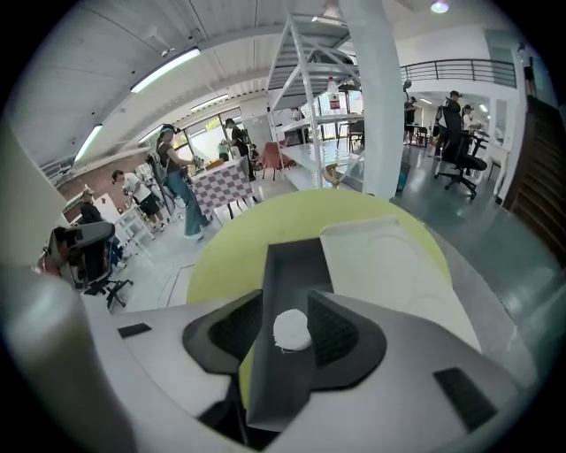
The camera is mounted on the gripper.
Prompt: Which is nearest the camera out of the lid at (394, 261) and the point at (285, 269)? Tell me briefly.
Response: The lid at (394, 261) is closer.

Prompt: Tell me which of the point at (352, 230) and the point at (258, 210) sits nearer to the lens. Tell me briefly.
Response: The closer one is the point at (352, 230).

Prompt: Need depth of the point at (233, 115) from the camera. Tell me briefly.
Response: The depth is 446.0cm.

Prompt: Report the depth difference of the point at (184, 143) with respect to the point at (394, 158). Tell me briefly.
Response: Looks like 373.3cm.

Prompt: Measure the point at (258, 210) to the lid at (394, 261), straight line. Tell me briefly.
Response: roughly 43.6cm

Prompt: How far away from the viewer does the point at (314, 226) sit? Tell me briefly.
Response: About 37.3cm.

